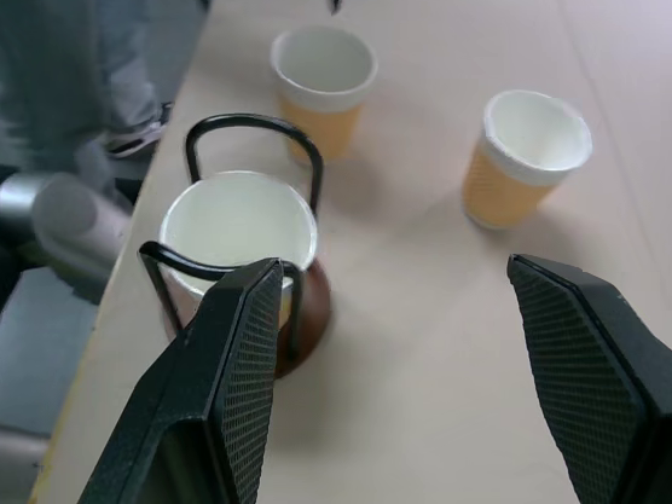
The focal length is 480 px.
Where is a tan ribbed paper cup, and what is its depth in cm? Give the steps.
Position in the image: (537, 140)
Endpoints: (510, 226), (548, 96)
Span in pixels = √((548 − 510)² + (226 − 96)²) = 135 px
Real span ≈ 9.9 cm
Distance = focal length × real span ÷ span in pixels = 480 × 9.9 ÷ 135 = 35.2 cm
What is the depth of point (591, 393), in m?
0.070
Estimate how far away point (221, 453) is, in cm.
6.2
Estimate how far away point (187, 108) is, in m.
0.400
